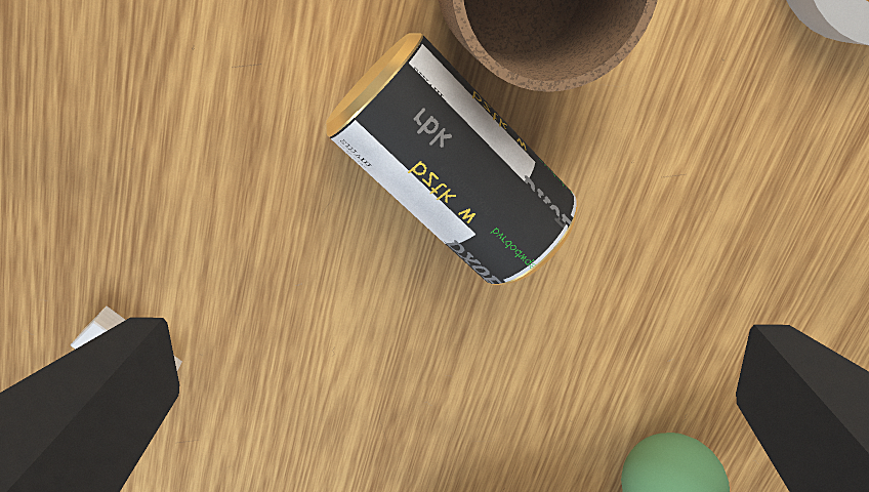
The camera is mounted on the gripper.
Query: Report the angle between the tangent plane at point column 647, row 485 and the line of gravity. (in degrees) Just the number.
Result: 26
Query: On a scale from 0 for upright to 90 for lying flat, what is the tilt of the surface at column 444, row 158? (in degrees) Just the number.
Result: 86
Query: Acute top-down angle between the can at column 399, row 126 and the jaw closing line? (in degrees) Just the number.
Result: 46
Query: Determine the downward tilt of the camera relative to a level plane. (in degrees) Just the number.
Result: 67
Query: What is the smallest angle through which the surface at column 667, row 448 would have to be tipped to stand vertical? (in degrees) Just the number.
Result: 1
